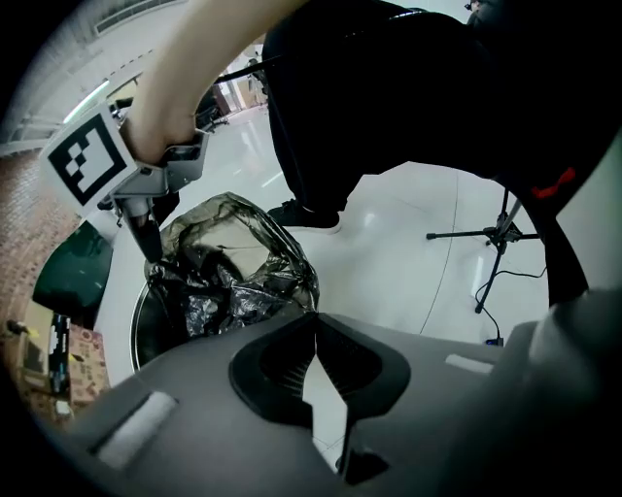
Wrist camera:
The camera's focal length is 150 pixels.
Quick one: pixel 237,151 or pixel 397,250, which is farther out from the camera? pixel 237,151
Pixel 360,281 is less than 82 cm from camera, true? Yep.
Hey, which is nearer the camera, pixel 426,293 or pixel 289,221? pixel 426,293
What's the distance from my viewpoint to pixel 222,139? (Unit: cm) 168.5
Distance of pixel 246,149 from the lens? (Unit: cm) 114.4
